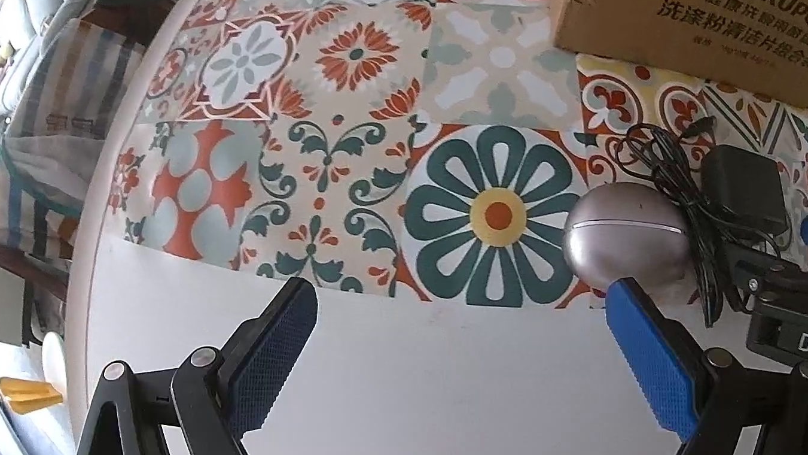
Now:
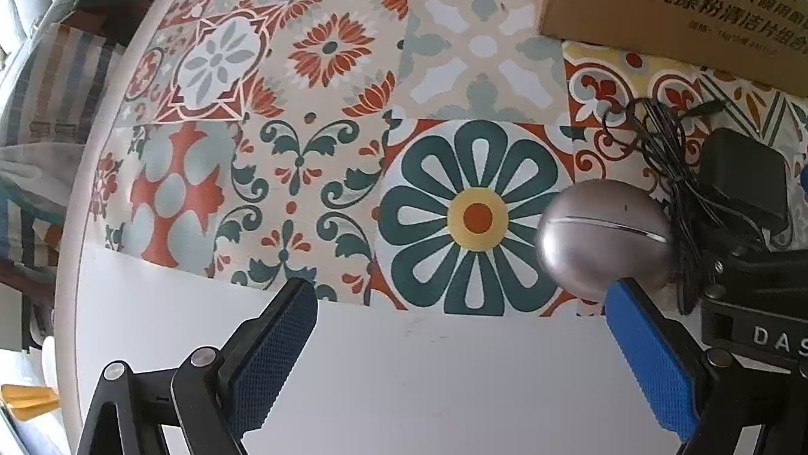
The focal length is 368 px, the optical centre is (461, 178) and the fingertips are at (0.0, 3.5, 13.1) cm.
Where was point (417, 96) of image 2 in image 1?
[441, 102]
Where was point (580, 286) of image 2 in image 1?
[603, 281]
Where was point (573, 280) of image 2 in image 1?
[597, 275]
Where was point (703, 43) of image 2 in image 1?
[706, 56]
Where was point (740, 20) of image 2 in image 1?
[741, 35]
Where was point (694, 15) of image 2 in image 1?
[698, 30]
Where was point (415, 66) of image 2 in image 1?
[439, 74]
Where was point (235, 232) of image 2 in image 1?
[263, 226]
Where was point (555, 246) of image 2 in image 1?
[582, 245]
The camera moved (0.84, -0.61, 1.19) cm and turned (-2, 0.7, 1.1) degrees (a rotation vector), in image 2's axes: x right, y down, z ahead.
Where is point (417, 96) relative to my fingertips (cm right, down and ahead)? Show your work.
In image 1: (441, 102)
Lens distortion: small
With the camera's turn undone = (441, 102) rotated by (2, -0.7, -1.1) degrees = (435, 89)
Parallax in x = 435 - 417 = 18 px
Pixels from centre = 435 - 461 = -26 px
Depth = (focal length * move right - pixels from centre * move ahead) / parallax = (368 * 0.84 - (-26) * 1.19) / 18 = (309.12 - (-30.94)) / 18 = 340.06 / 18 = 18.9 cm
Right of the camera = (x - centre x) * depth / focal length = (417 - 461) * 18.9 / 368 = -2.3 cm
Down from the camera = (y - centre y) * depth / focal length = (96 - 178) * 18.9 / 368 = -4.2 cm
From the fingertips = (right, down, depth) - fingertips = (-2.3, -4.2, 18.9) - (0.0, 3.5, 13.1) = (-2.3, -7.7, 5.8) cm
Between the fingers? no
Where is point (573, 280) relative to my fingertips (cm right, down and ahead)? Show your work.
In image 1: (597, 275)
Lens distortion: small
With the camera's turn undone = (597, 275) rotated by (2, -0.7, -1.1) degrees = (592, 258)
Parallax in y = 258 - 280 = -22 px
Pixels from centre = 258 - 178 = 80 px
Depth = (focal length * move down - pixels from centre * move ahead) / parallax = (368 * (-0.61) - 80 * 1.19) / (-22) = (-224.48 - 95.2) / (-22) = -319.68 / (-22) = 14.5 cm
Right of the camera ~ 4.7 cm
Down from the camera ~ 4.3 cm
From the fingertips = (right, down, depth) - fingertips = (4.7, 4.3, 14.5) - (0.0, 3.5, 13.1) = (4.7, 0.8, 1.4) cm
Between the fingers? maybe
